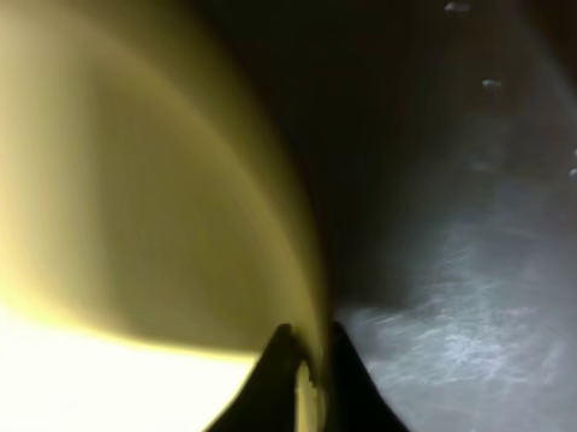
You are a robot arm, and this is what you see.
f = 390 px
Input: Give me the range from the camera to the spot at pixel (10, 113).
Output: Approximately 92 millimetres
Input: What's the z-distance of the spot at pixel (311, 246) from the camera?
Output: Approximately 93 millimetres
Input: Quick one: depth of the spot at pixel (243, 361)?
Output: Approximately 104 millimetres
